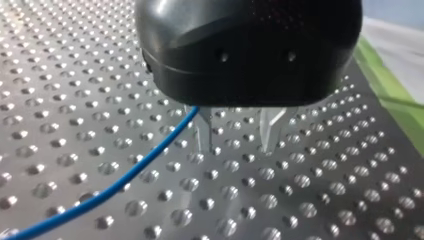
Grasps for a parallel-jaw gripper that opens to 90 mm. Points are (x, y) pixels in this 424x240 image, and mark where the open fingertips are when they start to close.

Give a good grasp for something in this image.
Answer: [[123, 156], [162, 177]]

